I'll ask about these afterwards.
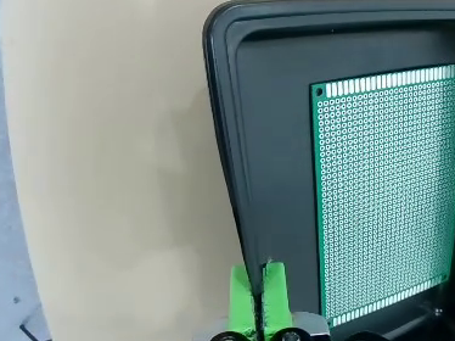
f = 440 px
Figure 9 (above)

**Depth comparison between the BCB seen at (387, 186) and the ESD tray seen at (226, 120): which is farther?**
It's the BCB.

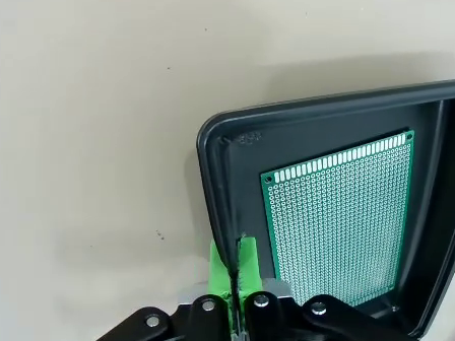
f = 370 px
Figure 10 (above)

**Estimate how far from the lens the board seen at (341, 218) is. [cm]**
That's 16.8 cm.

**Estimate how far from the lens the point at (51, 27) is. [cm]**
I'd say 10.3 cm.

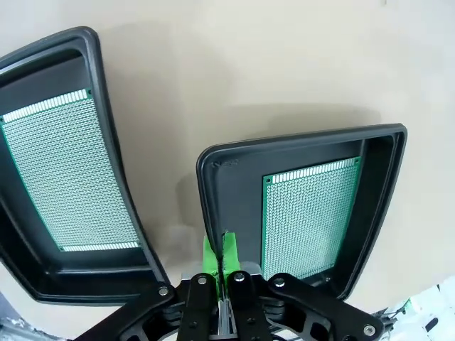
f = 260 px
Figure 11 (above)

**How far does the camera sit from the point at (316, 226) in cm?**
17.4 cm from the camera.

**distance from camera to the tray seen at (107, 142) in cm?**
Somewhere near 11.1 cm.

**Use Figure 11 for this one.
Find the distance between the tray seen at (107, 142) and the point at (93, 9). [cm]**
The distance is about 7.3 cm.

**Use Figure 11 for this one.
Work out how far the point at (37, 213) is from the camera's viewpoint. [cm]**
15.3 cm.

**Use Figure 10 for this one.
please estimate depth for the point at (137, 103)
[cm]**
Approximately 12.2 cm.

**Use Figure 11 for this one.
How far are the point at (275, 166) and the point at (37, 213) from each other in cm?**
Roughly 17.2 cm in a straight line.

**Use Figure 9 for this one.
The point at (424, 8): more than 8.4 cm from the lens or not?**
yes

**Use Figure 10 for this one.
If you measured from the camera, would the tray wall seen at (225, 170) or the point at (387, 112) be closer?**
The tray wall seen at (225, 170) sits closer.

